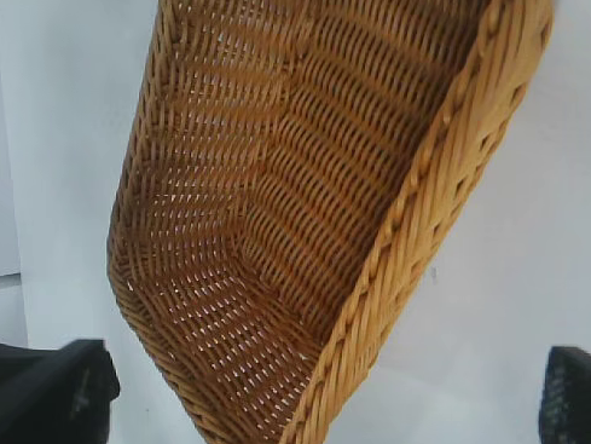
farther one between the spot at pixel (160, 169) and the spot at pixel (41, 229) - the spot at pixel (41, 229)
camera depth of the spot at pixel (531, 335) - 272 mm
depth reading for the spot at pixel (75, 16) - 559 mm
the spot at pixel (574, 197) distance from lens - 255 mm
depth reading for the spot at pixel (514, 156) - 273 mm
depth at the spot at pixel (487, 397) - 289 mm
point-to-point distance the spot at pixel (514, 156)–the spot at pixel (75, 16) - 435 mm
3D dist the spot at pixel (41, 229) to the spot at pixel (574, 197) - 535 mm
